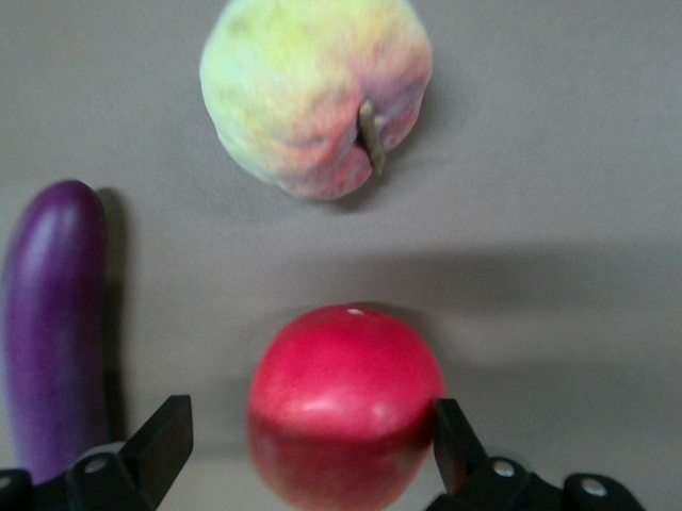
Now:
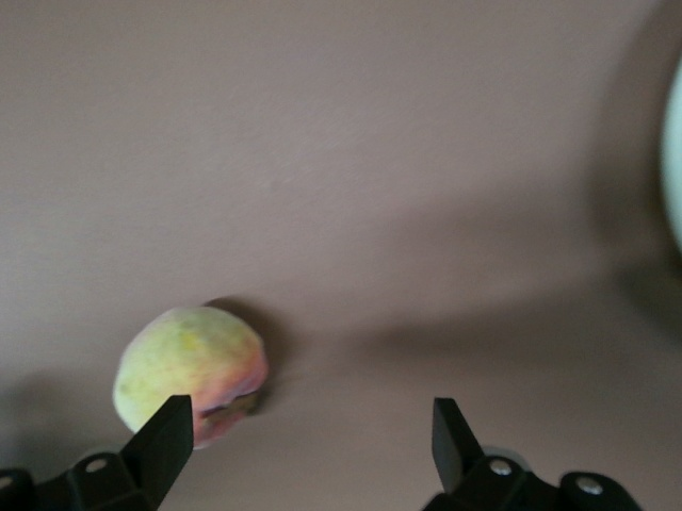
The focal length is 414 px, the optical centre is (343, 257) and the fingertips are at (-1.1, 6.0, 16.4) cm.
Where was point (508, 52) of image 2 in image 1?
out of view
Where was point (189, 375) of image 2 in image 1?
[367, 11]
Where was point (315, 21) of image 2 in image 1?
out of view
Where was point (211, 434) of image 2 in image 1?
[334, 174]
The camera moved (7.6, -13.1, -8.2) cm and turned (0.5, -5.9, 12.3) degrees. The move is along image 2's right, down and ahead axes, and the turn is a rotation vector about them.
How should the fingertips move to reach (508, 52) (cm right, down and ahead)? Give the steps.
Match in image 1: out of view, so can't triangulate
Estimated depth ≈ 20.7 cm
Right of the camera ≈ 8.4 cm
Down from the camera ≈ -10.4 cm
Offset = (right, down, depth) - fingertips = (8.4, -10.4, 20.7) - (-1.1, 6.0, 16.4) = (9.5, -16.4, 4.3) cm
Is that point where the fingertips would close? no
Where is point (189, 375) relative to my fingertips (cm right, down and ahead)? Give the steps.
Match in image 1: (367, 11)
Lens distortion: small
Corrected for the turn = (367, 11) rotated by (-0.5, 5.9, -12.3) degrees = (357, 11)
Disparity in y = 11 - 375 = -364 px
Pixels from centre = 11 - 257 = -246 px
Depth = (focal length * move down - pixels from centre * move ahead) / disparity = (414 * (-13.1) - (-246) * (-8.2)) / (-364) = (-5423.4 - 2017.2) / (-364) = -7440.6 / (-364) = 20.4 cm
Right of the camera = (x - centre x) * depth / focal length = (189 - 343) * 20.4 / 414 = -7.6 cm
Down from the camera = (y - centre y) * depth / focal length = (375 - 257) * 20.4 / 414 = 5.8 cm
Offset = (right, down, depth) - fingertips = (-7.6, 5.8, 20.4) - (-1.1, 6.0, 16.4) = (-6.5, -0.2, 4.0) cm
Is that point where the fingertips would close? no
